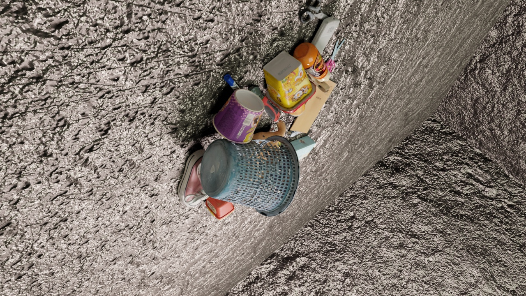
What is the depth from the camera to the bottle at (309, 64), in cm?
102.7
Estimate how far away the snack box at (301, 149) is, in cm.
150.2
